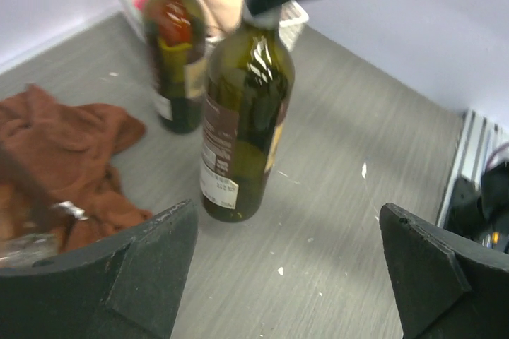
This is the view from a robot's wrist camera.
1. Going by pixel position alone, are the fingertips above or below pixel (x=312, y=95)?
below
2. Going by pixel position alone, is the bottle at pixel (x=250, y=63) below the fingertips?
no
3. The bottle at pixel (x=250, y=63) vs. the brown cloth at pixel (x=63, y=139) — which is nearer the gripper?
bottle
